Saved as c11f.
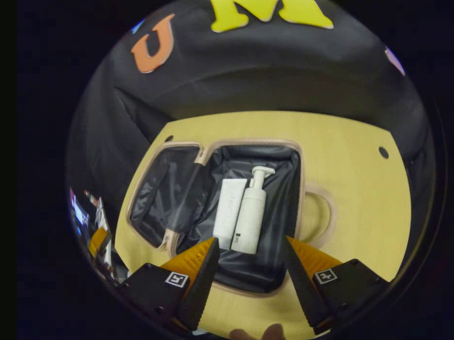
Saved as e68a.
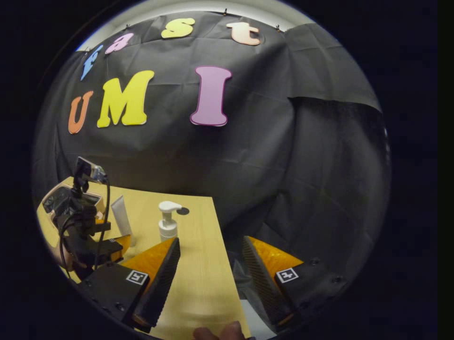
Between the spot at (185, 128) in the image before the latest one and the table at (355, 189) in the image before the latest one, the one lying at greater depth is the spot at (185, 128) in the image before the latest one.
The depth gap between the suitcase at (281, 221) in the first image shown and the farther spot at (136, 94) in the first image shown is 0.19 m.
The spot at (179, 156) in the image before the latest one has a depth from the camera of 0.45 m.
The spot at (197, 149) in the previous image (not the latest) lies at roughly 0.43 m from the camera.
